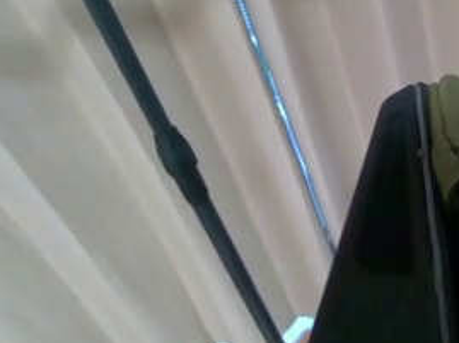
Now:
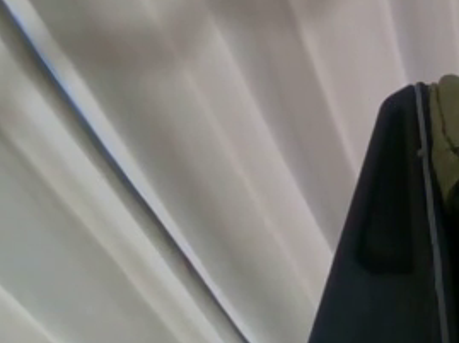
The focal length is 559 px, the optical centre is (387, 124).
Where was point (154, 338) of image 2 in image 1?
[251, 253]
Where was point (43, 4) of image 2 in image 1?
out of view
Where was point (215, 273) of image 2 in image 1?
[322, 183]
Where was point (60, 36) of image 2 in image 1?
out of view
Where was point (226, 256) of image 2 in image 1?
[331, 169]
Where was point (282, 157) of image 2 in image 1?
[393, 76]
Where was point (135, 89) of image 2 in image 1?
[289, 7]
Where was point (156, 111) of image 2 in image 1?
[299, 29]
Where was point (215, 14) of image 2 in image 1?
out of view
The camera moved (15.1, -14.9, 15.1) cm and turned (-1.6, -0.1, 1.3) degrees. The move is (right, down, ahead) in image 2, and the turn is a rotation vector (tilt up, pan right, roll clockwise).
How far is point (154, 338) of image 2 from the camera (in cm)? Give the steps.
Match in image 1: (251, 253)
Lens distortion: small
With the camera's turn undone = (251, 253) rotated by (1.6, 0.1, -1.3) degrees = (256, 240)
Parallax in x = 256 - 154 = 102 px
Pixels from centre = 256 - 387 = -131 px
Depth = (focal length * move right - pixels from centre * move ahead) / parallax = (559 * 15.1 - (-131) * 15.1) / 102 = (8440.9 - (-1978.1)) / 102 = 10419 / 102 = 102.1 cm
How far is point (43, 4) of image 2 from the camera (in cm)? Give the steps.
Match in image 1: out of view, so can't triangulate
Estimated depth: about 54.4 cm
